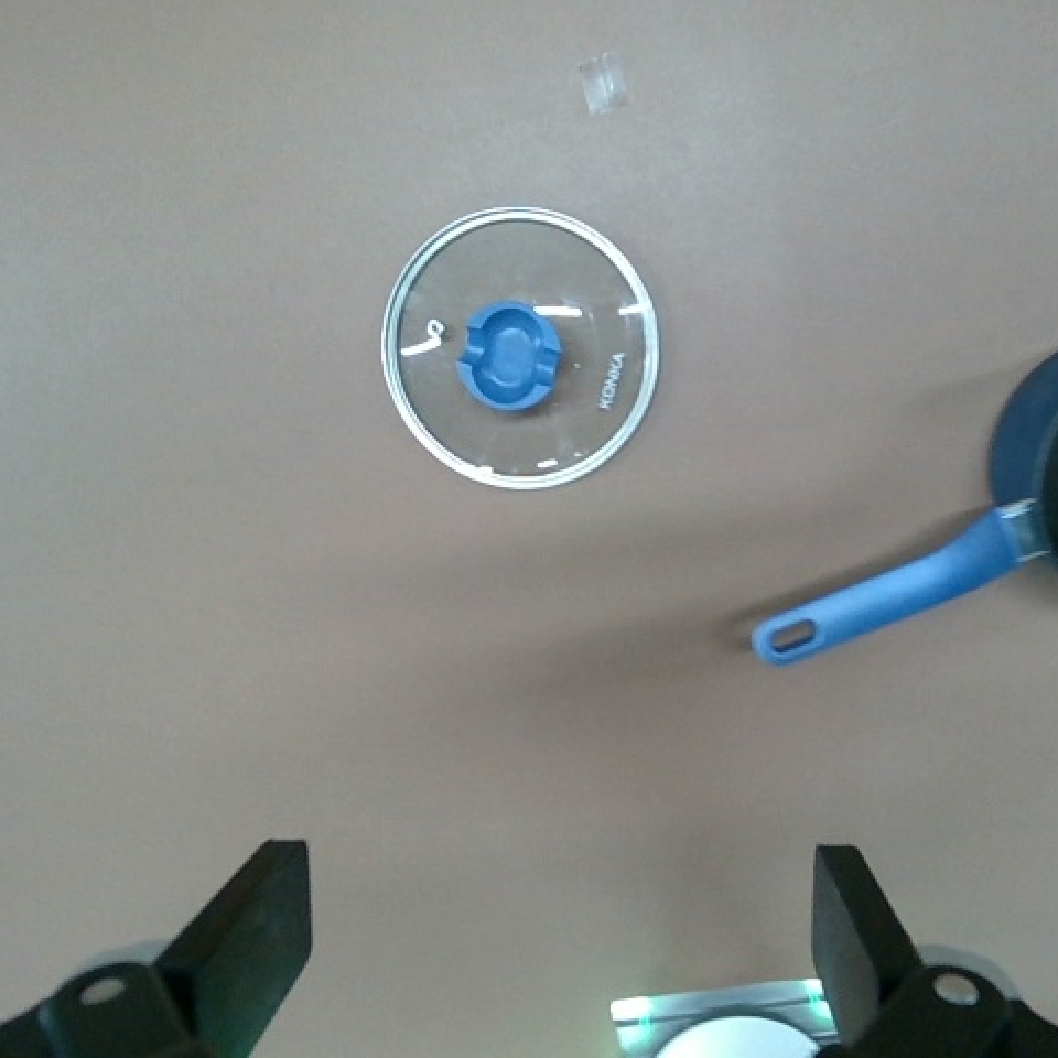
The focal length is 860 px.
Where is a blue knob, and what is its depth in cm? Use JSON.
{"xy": [508, 364], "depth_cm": 49.0}
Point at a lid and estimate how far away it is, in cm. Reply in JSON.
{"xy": [521, 320], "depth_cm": 48.0}
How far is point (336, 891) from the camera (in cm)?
62.8
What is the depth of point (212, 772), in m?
0.605
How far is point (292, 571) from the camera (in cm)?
56.9
